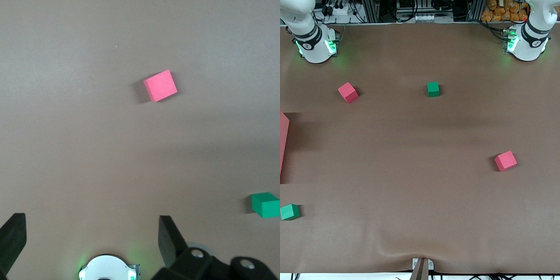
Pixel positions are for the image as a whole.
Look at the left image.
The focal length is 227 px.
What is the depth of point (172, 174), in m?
0.663
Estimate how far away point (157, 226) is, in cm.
70.4
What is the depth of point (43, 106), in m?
0.637
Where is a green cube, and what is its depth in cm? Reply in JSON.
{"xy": [266, 205], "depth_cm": 61.7}
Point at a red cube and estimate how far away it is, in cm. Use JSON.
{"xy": [160, 85], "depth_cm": 55.2}
